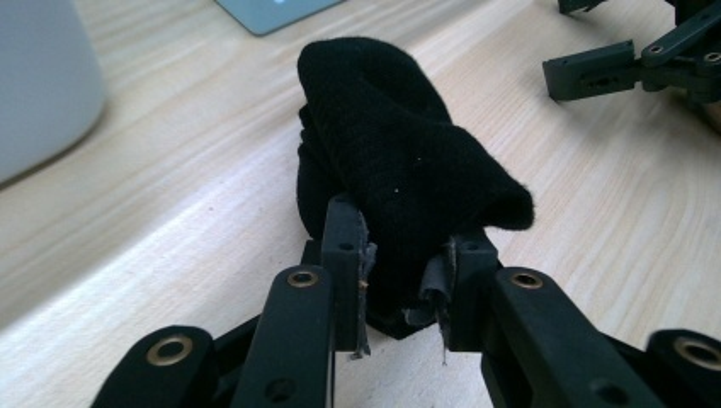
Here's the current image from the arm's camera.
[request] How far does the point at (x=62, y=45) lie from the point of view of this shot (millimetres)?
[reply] Somewhere near 108 millimetres.
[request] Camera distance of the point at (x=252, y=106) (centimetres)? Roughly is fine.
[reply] The point at (x=252, y=106) sits about 16 centimetres away.
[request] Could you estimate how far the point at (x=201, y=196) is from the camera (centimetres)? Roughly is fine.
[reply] The camera is 14 centimetres from the point at (x=201, y=196).
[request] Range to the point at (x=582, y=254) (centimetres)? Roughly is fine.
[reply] Close to 16 centimetres.
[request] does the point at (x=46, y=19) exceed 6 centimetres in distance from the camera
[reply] yes
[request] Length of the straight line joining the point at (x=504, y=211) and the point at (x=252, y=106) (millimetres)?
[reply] Best guess: 118 millimetres.
